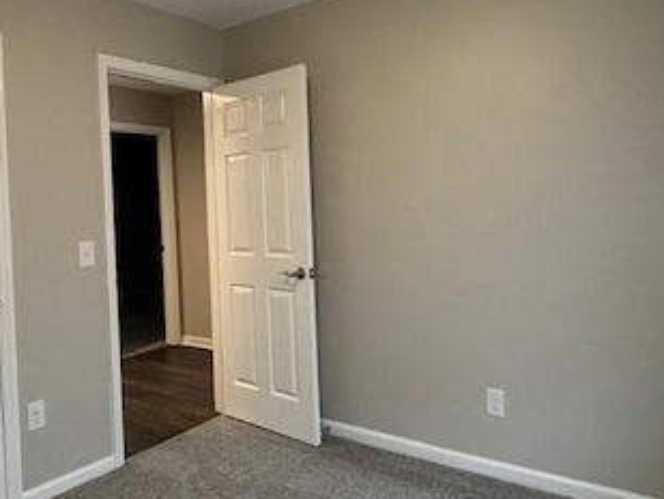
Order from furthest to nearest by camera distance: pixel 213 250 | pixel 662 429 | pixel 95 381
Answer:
pixel 213 250, pixel 95 381, pixel 662 429

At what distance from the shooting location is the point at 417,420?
2.86m

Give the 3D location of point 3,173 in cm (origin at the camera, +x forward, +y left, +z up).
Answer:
(229, 145, 34)

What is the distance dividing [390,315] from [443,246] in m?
0.48

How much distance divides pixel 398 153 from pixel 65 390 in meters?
1.99

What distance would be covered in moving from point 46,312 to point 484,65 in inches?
91.6

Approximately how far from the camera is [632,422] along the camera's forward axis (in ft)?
7.51

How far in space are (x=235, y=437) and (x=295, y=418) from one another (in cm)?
37

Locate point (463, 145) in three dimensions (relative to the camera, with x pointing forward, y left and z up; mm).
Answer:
(2572, -609, 504)

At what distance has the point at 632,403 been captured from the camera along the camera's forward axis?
7.48 ft

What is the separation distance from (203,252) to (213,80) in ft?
7.27

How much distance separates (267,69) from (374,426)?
2133 millimetres

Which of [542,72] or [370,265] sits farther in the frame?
[370,265]

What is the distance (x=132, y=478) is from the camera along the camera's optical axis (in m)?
2.68

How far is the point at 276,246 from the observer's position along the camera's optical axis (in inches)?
122

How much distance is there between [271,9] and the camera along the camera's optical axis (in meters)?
3.07

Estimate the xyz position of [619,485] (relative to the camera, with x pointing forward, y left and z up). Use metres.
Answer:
(2.34, -1.15, -0.94)

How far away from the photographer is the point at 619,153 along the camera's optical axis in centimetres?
221

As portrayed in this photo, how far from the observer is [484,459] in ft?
8.77

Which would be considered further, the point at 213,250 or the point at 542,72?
the point at 213,250

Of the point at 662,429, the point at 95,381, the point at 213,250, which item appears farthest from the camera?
the point at 213,250

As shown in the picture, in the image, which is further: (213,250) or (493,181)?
(213,250)

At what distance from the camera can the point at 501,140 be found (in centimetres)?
247
